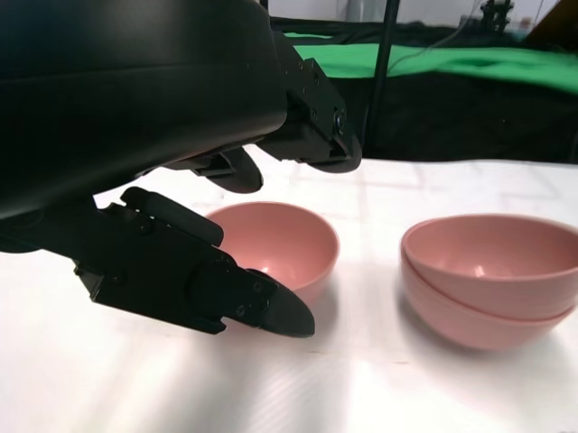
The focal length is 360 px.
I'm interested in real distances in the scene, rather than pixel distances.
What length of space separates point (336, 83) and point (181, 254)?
2.194ft

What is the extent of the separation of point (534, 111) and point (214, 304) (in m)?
0.88

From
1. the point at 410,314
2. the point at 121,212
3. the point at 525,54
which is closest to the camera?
the point at 121,212

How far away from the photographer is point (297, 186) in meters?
0.46

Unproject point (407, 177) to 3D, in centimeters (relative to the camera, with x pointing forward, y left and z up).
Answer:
(50.3, -16.0, 5.5)

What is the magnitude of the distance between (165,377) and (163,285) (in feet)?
0.57

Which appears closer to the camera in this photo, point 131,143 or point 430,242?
point 131,143

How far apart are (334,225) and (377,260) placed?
0.07 metres

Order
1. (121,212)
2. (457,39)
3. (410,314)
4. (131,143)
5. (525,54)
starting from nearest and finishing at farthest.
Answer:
(131,143)
(121,212)
(410,314)
(525,54)
(457,39)

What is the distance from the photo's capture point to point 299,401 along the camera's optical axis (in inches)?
8.77

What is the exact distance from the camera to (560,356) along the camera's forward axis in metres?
0.26

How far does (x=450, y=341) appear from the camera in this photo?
26.7cm

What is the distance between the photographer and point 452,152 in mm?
780

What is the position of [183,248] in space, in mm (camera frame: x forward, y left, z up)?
(97, 30, -9)

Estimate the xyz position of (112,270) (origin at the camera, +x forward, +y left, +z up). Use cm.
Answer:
(8.5, 4.3, -1.3)

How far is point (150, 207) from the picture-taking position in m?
0.10

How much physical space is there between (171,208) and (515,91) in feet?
2.75

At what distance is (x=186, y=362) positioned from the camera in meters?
0.24

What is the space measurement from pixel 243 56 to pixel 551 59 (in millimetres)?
1031

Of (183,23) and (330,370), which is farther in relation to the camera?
(330,370)

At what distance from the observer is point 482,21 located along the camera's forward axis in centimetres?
115.3

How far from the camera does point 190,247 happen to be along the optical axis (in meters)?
0.10

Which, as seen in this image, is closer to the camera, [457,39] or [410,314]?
[410,314]
